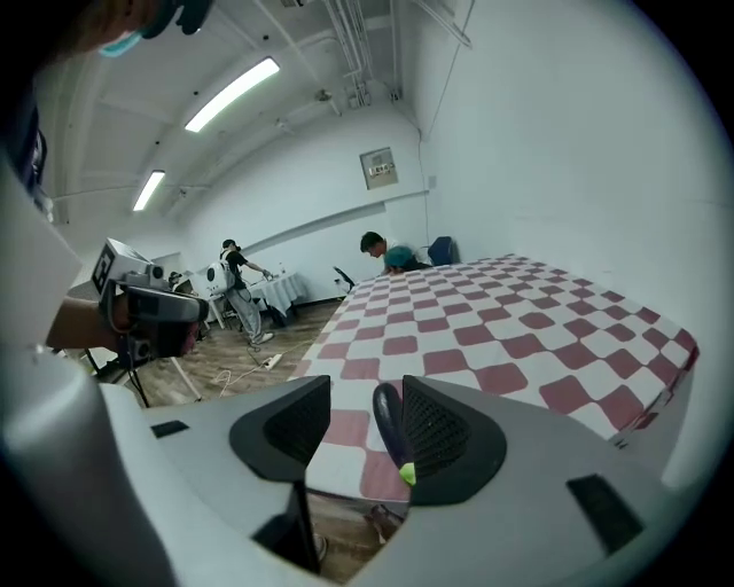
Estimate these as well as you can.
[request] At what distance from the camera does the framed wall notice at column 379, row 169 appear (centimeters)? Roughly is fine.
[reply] 224 cm
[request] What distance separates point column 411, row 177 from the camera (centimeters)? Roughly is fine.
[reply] 221 cm
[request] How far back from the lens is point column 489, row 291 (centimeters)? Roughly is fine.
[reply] 53 cm
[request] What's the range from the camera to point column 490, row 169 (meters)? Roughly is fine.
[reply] 0.83 m
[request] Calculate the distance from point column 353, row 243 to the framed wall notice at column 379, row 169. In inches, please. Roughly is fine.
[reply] 48 in
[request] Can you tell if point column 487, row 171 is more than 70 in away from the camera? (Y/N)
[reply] N
